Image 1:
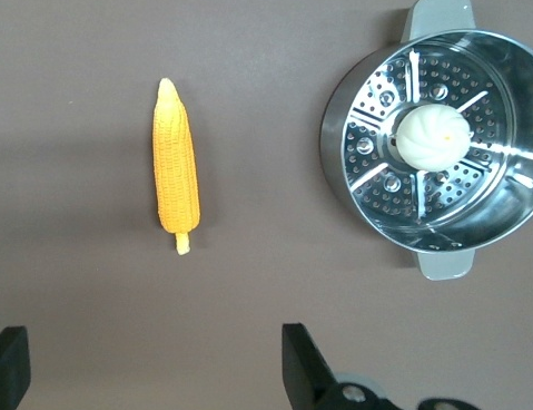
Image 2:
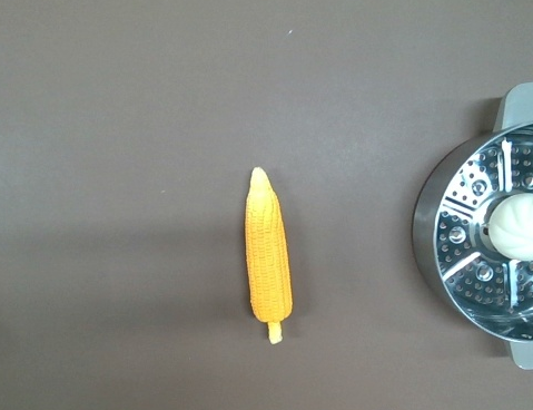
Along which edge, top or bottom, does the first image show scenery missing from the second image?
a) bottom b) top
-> a
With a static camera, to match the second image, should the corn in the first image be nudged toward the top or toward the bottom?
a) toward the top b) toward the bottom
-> b
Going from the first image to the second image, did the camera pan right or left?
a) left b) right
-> a
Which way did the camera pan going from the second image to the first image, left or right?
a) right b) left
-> a
